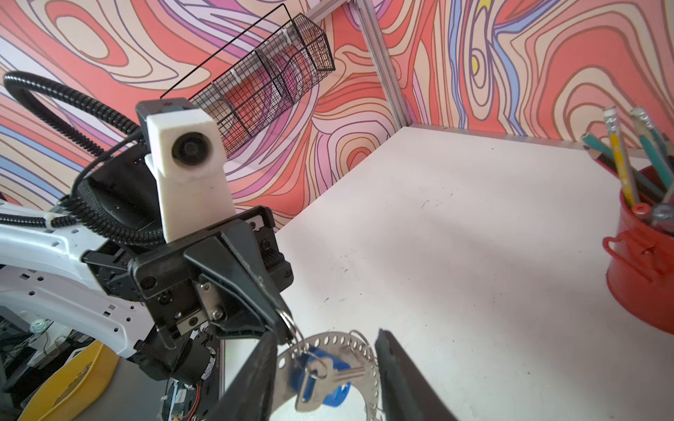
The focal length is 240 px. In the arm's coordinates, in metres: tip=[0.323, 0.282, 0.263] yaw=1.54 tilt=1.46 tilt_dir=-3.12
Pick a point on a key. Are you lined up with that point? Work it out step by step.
Key: pixel (331, 379)
Spot straight below the gripper: (359, 383)
Error right in the picture: about -0.011 m
Error up in the picture: about 0.001 m
Picture right, in the arm's axes = (cos(yaw), sin(yaw)) = (cos(1.54), sin(1.54)) = (0.031, 1.000)
Picture up, in the arm's axes = (-sin(yaw), cos(yaw)) = (-1.000, 0.031)
Move = error right * picture right + error up * picture up = -0.011 * (0.031, 1.000) + 0.001 * (-1.000, 0.031) = (-0.001, -0.011) m
Goal = tip + move = (0.323, 0.282) + (-0.001, -0.011) = (0.322, 0.271) m
Length of the move = sqrt((-0.001)^2 + (-0.011)^2) = 0.011 m
Lined up (within 0.02 m)? 0.011 < 0.02, so yes
